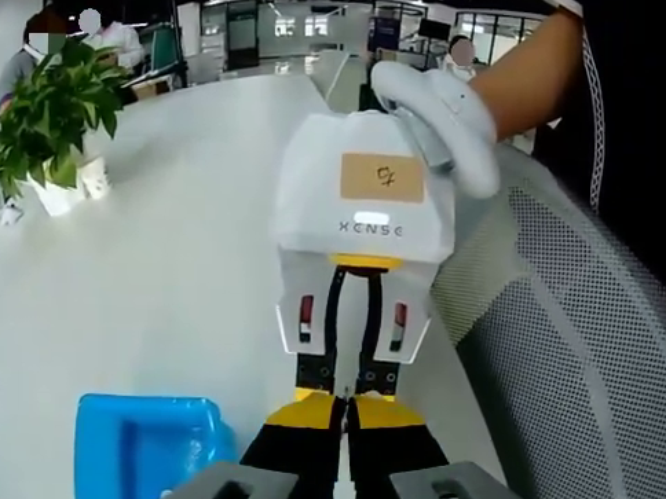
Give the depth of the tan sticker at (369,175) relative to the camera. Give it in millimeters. 87 millimeters
